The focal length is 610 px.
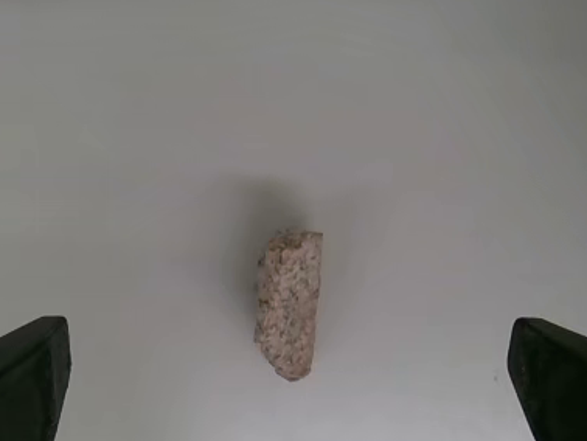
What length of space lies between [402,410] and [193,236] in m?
0.128

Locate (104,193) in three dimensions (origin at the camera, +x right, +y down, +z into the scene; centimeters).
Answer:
(-7.9, -1.1, 24.9)

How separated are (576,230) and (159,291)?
0.625 feet

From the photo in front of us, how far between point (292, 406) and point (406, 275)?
7.9cm

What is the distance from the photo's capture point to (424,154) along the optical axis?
0.273m

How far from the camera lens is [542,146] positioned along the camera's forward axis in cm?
28.2

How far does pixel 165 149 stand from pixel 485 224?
0.145 meters

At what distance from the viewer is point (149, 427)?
0.877 feet

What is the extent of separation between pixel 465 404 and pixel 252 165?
151 mm

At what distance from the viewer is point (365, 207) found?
0.890ft

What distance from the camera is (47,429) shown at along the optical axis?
0.299 ft

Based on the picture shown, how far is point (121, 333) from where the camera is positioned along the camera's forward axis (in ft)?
0.849

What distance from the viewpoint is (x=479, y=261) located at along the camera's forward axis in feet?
0.933

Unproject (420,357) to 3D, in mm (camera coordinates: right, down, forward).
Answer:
(58, 64, 286)

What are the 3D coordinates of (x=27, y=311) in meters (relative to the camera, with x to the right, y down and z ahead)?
(-0.113, 0.039, 0.249)

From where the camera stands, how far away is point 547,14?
27.4 cm

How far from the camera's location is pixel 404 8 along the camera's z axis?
26.2 centimetres

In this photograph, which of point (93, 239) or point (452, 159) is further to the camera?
point (452, 159)

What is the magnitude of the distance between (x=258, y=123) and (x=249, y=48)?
30mm

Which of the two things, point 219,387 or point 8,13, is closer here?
point 8,13

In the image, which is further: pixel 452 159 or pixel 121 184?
pixel 452 159
